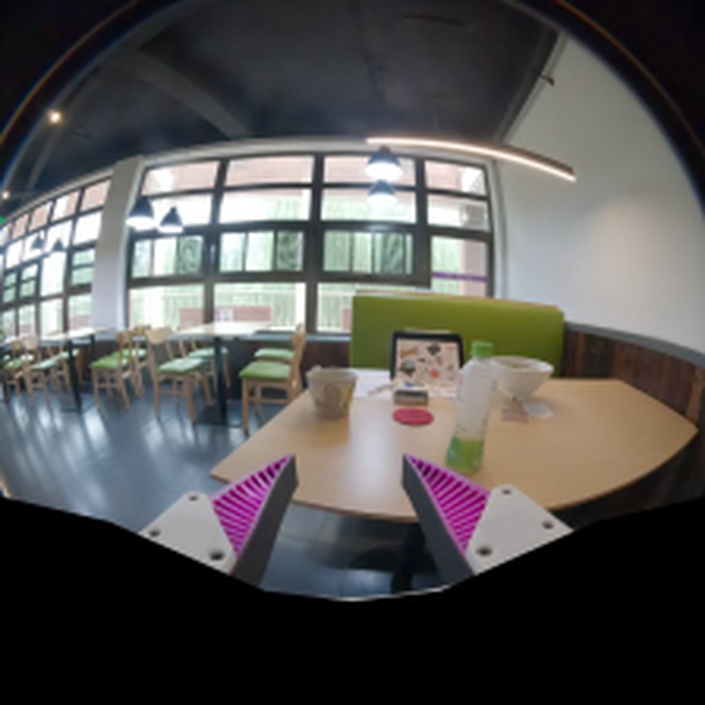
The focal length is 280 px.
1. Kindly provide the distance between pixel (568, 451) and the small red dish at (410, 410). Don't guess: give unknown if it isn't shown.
distance from pixel (568, 451) to the small red dish at (410, 410) is roughly 1.2 feet
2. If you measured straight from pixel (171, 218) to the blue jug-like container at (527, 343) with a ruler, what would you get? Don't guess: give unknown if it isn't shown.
unknown
